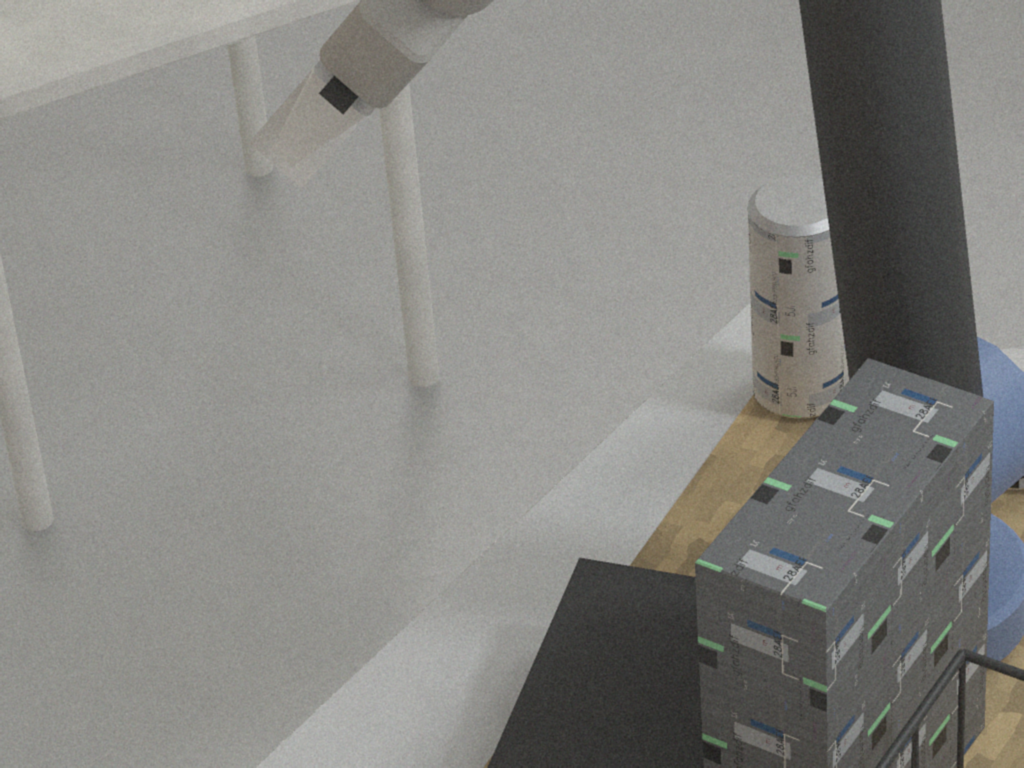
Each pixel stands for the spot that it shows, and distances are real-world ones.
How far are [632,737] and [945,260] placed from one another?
27.3 cm

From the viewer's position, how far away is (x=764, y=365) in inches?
75.22

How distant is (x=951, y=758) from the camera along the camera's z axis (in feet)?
5.603

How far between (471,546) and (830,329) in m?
1.174

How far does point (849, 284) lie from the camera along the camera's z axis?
165.5 centimetres

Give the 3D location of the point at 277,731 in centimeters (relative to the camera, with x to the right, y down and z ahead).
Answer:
(-19.3, 28.5, 287.4)

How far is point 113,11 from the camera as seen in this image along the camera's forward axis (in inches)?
113.31

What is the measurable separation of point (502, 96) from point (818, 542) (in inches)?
80.70

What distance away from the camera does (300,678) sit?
292.0cm

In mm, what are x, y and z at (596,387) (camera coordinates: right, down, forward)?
(77, 3, 3185)

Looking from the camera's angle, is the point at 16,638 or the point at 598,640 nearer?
the point at 598,640

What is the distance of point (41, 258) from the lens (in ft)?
11.122

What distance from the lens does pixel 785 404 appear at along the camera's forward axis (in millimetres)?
1918

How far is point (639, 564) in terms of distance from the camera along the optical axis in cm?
184.6

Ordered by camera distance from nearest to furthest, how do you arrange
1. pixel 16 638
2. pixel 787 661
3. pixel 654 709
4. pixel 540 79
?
pixel 787 661
pixel 654 709
pixel 16 638
pixel 540 79

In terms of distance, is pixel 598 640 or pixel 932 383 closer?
pixel 932 383

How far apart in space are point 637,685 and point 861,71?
33.0 centimetres
